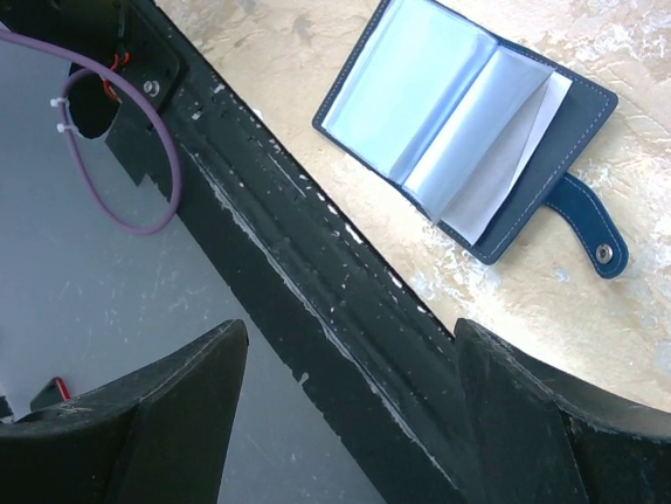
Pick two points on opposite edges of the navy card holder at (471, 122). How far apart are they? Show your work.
Real size ≈ 10.3 cm
Opposite edges: (448, 233), (540, 55)
Apparent size = √((540 − 448)² + (233 − 55)²) = 200 px
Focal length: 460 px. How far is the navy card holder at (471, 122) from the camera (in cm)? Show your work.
Depth = focal length × real size / apparent size = 460 × 10.3 / 200 = 23.7 cm
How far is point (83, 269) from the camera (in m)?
0.47
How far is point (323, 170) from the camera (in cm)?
32.2
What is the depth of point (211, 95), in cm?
36.6
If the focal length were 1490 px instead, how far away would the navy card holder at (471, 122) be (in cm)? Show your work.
Depth = focal length × real size / apparent size = 1490 × 10.3 / 200 = 76.7 cm
